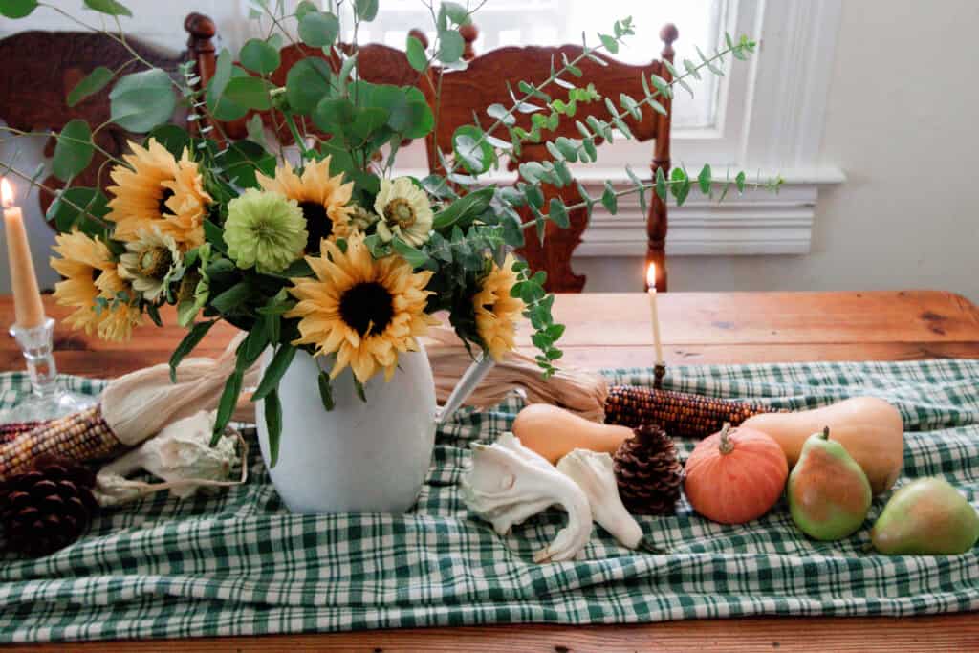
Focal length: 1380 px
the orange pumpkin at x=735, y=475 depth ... 119.6 cm
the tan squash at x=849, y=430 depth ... 123.5 cm
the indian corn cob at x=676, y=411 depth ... 134.2 cm
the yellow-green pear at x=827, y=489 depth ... 117.3 cm
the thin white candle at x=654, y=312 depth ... 136.5 cm
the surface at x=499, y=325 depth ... 107.3 cm
